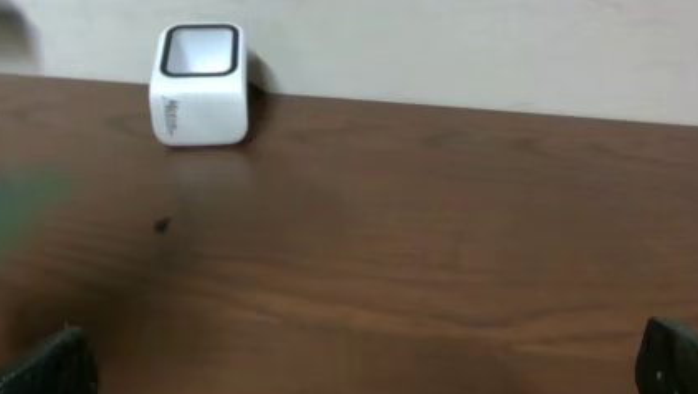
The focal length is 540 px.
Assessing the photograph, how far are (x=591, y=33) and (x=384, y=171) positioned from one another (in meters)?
0.262

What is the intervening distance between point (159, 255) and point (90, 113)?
0.897ft

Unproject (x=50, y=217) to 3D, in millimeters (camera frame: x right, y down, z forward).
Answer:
(-228, 16, 412)

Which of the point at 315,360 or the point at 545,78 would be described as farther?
the point at 545,78

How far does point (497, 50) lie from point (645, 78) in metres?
0.157

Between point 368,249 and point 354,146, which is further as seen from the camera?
point 354,146

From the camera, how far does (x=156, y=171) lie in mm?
470

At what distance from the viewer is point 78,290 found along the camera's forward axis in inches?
13.65

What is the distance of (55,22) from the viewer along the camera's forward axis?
0.616 meters

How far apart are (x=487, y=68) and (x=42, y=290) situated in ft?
1.484

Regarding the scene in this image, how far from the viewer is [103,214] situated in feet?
1.367

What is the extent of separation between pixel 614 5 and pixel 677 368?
20.56 inches

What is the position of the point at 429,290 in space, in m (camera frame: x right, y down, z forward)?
(0.052, 0.060, 0.349)

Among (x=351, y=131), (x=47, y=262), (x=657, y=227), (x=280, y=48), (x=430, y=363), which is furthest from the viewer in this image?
(x=280, y=48)

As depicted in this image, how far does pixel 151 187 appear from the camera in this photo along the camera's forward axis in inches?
17.68

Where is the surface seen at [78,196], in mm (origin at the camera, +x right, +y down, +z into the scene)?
(-218, -1, 436)

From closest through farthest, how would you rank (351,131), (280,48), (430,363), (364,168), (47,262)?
(430,363) < (47,262) < (364,168) < (351,131) < (280,48)

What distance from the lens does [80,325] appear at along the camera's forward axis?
323 millimetres

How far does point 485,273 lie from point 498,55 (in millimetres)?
286

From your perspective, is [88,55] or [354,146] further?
[88,55]

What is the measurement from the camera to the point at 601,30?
0.526m

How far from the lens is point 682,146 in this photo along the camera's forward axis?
1.715 feet

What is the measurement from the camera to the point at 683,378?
8.3cm
